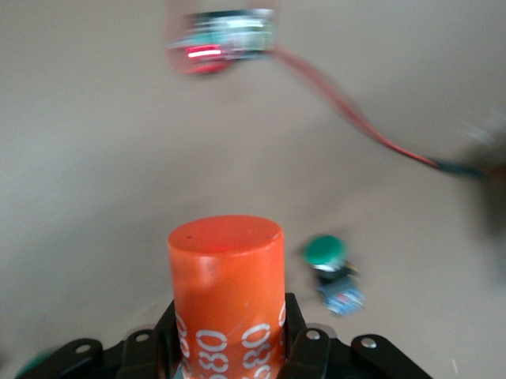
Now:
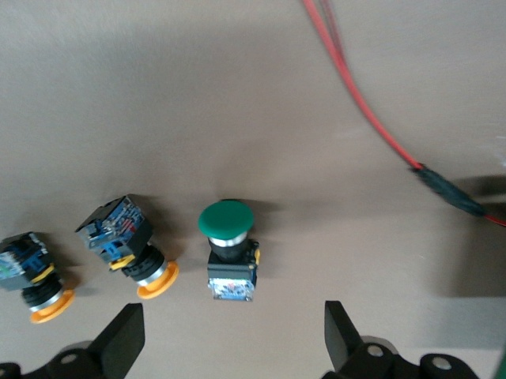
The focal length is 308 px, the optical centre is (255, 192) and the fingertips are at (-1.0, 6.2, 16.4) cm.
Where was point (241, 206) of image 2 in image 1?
[330, 237]
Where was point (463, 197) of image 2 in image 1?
[459, 167]
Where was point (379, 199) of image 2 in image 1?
[410, 192]
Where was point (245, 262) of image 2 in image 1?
[344, 274]
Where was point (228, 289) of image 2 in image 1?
[343, 303]
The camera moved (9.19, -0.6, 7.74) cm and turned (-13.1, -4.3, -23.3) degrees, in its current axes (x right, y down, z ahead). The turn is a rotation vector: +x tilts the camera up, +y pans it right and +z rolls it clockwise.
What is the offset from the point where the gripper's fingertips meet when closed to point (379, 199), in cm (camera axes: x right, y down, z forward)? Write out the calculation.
Match in image 1: (410, 192)
Lens distortion: small
Without the rotation = (410, 192) rotated by (13.1, 4.3, 23.3) degrees = (441, 191)
Shift in x = 441 - 379 = 62 px
Pixels from centre = 441 - 255 = 186 px
Depth = (focal length · move right - pixels from centre · move ahead) / shift = (308 · 9.19 - 186 · 7.74) / 62 = (2830.52 - 1439.64) / 62 = 1390.88 / 62 = 22.4 cm
Right of the camera = (x - centre x) · depth / focal length = (379 - 255) · 22.4 / 308 = 9.0 cm
Down from the camera = (y - centre y) · depth / focal length = (199 - 192) · 22.4 / 308 = 0.5 cm
From the fingertips = (right, down, depth) - fingertips = (9.0, 0.5, 22.4) - (-1.0, 6.2, 16.4) = (10.0, -5.7, 6.0) cm
Is that point where the fingertips would close? no
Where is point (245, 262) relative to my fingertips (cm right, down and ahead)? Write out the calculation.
Match in image 1: (344, 274)
Lens distortion: small
Without the rotation = (344, 274) rotated by (13.1, 4.3, 23.3) degrees = (339, 236)
Shift in x = 339 - 245 = 94 px
Pixels from centre = 339 - 255 = 84 px
Depth = (focal length · move right - pixels from centre · move ahead) / shift = (308 · 9.19 - 84 · 7.74) / 94 = (2830.52 - 650.16) / 94 = 2180.36 / 94 = 23.2 cm
Right of the camera = (x - centre x) · depth / focal length = (245 - 255) · 23.2 / 308 = -0.8 cm
Down from the camera = (y - centre y) · depth / focal length = (262 - 192) · 23.2 / 308 = 5.3 cm
From the fingertips = (right, down, depth) - fingertips = (-0.8, 5.3, 23.2) - (-1.0, 6.2, 16.4) = (0.2, -0.9, 6.8) cm
Is that point where the fingertips would close? no
